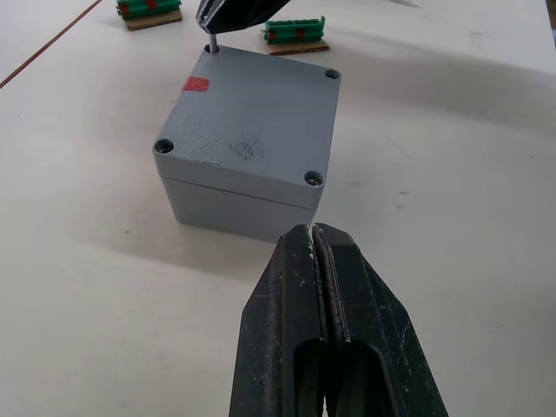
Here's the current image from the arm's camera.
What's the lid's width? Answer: Probably around 0.07 m.
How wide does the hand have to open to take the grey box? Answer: Approximately 0.07 m.
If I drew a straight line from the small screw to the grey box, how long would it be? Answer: 0.08 m
